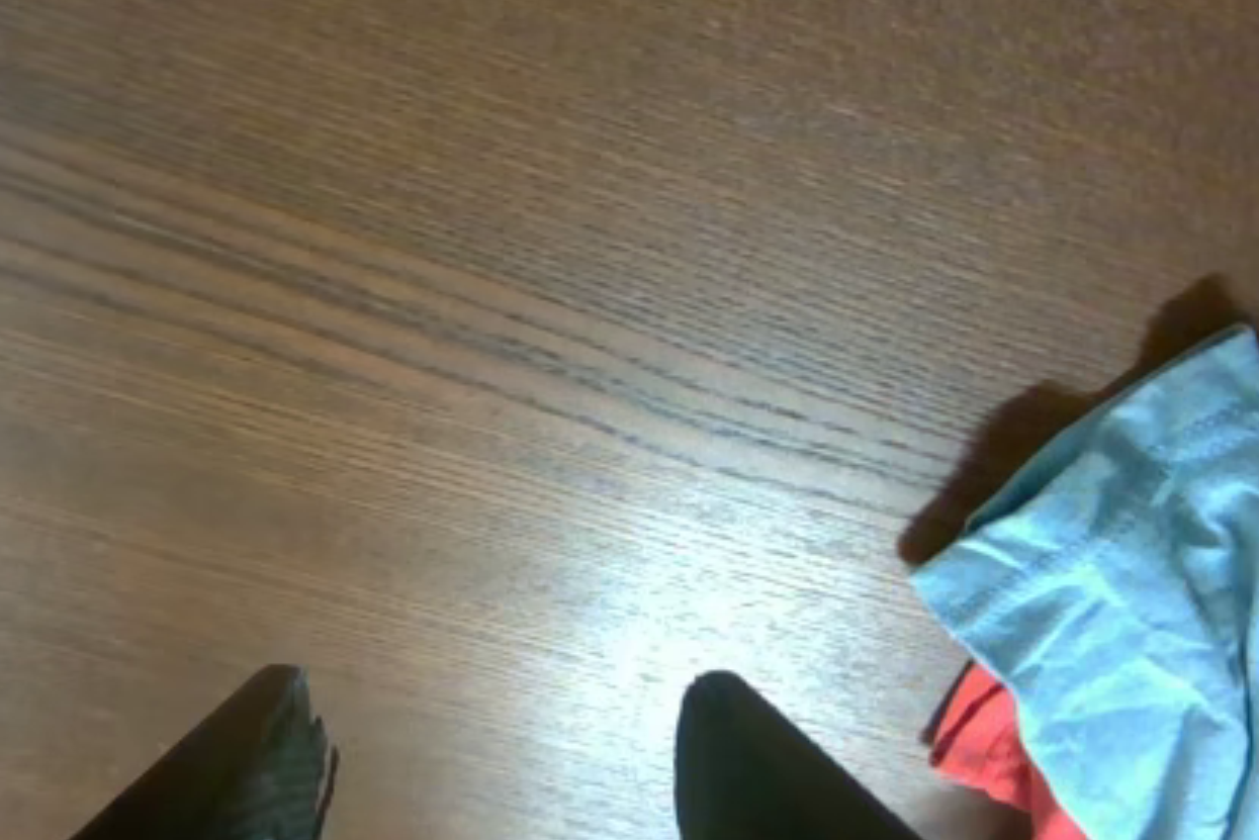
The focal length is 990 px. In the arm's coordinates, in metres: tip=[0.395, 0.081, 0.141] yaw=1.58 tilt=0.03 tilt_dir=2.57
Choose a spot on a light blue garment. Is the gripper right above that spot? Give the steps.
Light blue garment: pixel (1248, 735)
Going straight down, the gripper lands at: (488, 254)
Error right in the image ≈ 0.191 m
Error up in the image ≈ -0.114 m
Image right, in the arm's axes = (cos(yaw), sin(yaw)) = (cos(1.58), sin(1.58)) = (-0.009, 1.000)
Image up, in the arm's axes = (-sin(yaw), cos(yaw)) = (-1.000, -0.009)
Move = error right * image right + error up * image up = 0.191 * (-0.009, 1.000) + (-0.114) * (-1.000, -0.009) = (0.112, 0.192) m
Target = tip + move = (0.395, 0.081) + (0.112, 0.192) = (0.507, 0.273) m
Length of the move = sqrt(0.112^2 + 0.192^2) = 0.222 m
Lined up (within 0.02 m)? 0.222 >= 0.02, so no
